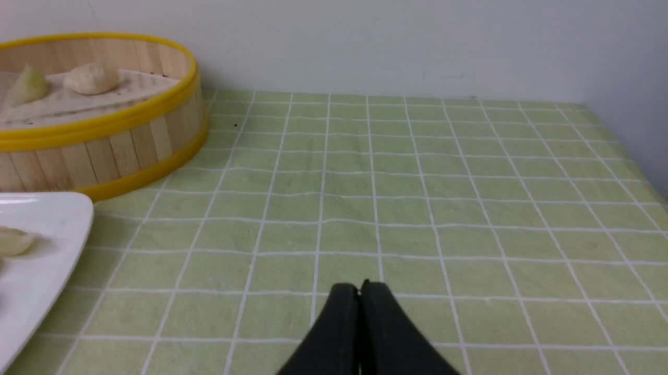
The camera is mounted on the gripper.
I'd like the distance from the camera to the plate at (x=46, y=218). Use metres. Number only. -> 0.366
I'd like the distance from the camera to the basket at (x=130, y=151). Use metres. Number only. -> 0.414
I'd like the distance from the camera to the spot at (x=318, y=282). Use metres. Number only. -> 0.339
